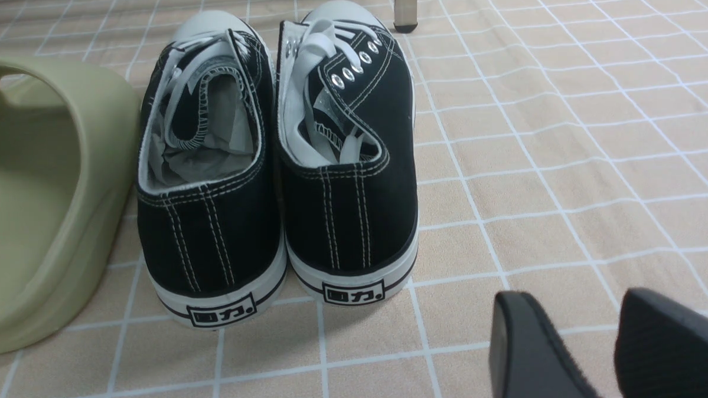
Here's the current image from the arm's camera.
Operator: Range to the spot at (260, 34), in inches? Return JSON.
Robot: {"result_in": 19.7}
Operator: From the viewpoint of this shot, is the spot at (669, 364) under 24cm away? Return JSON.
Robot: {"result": true}
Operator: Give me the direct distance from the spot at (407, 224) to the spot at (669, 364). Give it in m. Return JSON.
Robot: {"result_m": 0.156}
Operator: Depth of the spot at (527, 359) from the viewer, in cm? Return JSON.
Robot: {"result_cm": 8.7}
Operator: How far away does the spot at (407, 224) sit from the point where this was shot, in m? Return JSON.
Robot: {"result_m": 0.253}
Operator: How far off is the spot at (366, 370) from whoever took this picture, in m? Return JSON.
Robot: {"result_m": 0.245}
